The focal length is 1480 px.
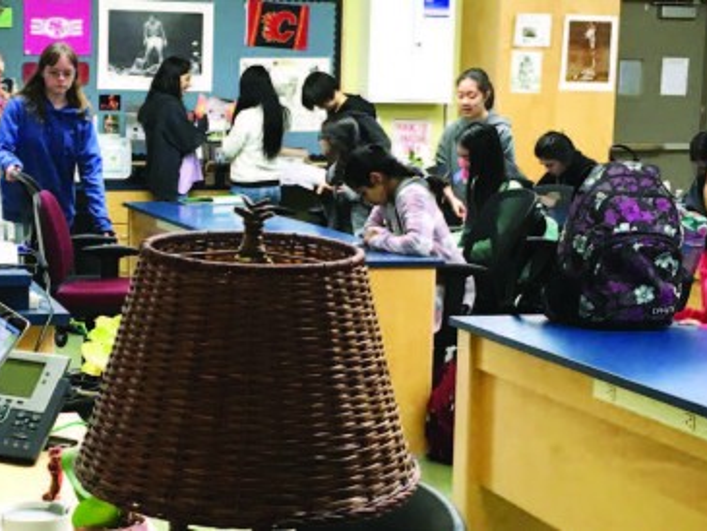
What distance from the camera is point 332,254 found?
1363 mm

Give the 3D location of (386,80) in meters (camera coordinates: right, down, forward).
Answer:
(0.19, -1.08, 8.74)

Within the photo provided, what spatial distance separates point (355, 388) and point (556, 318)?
7.87 ft

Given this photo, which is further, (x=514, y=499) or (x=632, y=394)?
(x=514, y=499)

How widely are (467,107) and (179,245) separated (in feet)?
19.7

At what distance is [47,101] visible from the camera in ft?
18.6

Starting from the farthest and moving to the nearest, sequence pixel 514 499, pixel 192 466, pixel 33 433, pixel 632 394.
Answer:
1. pixel 514 499
2. pixel 632 394
3. pixel 33 433
4. pixel 192 466

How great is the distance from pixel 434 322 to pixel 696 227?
0.94m

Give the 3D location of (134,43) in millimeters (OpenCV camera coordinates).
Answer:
(-1241, -1263, 8319)

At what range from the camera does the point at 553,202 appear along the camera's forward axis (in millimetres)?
6809

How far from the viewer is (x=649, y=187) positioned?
3.53 metres

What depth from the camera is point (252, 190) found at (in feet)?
25.8

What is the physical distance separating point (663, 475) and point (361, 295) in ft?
6.05

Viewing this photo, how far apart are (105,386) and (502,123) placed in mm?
6057

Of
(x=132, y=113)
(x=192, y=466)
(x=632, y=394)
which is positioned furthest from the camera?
(x=132, y=113)

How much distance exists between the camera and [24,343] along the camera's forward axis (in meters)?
3.23

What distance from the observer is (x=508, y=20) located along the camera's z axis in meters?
8.75

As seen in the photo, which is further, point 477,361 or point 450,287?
point 450,287

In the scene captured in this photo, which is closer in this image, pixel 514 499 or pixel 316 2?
pixel 514 499

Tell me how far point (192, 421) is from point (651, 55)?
8.84 meters

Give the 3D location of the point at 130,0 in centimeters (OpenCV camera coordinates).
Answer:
(-126, -150, 827)

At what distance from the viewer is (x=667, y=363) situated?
3.17m

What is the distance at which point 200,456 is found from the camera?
1.23 m
